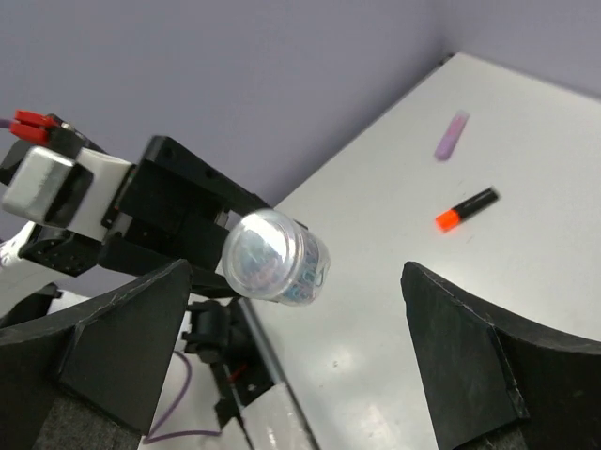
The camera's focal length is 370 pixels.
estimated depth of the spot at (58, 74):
57.2 cm
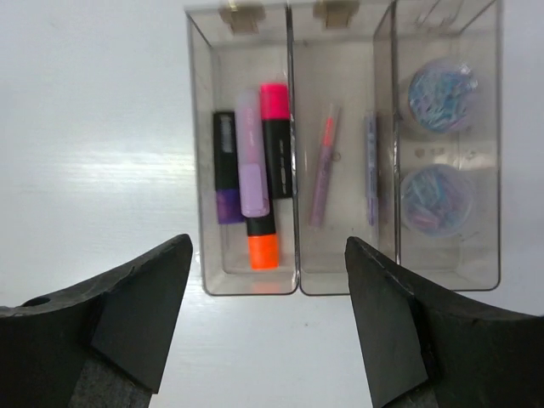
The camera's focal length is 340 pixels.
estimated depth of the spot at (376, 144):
31.0 cm
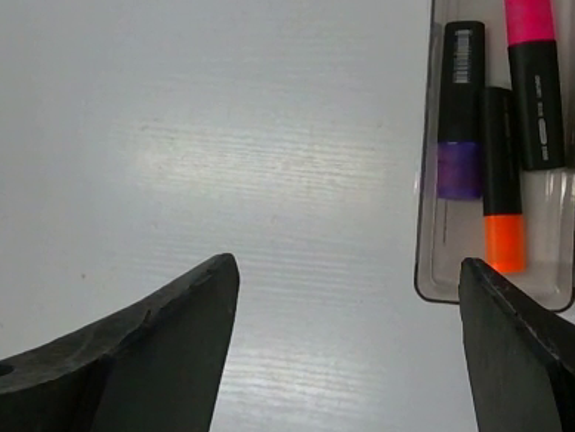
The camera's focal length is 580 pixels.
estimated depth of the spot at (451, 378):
33.9 cm
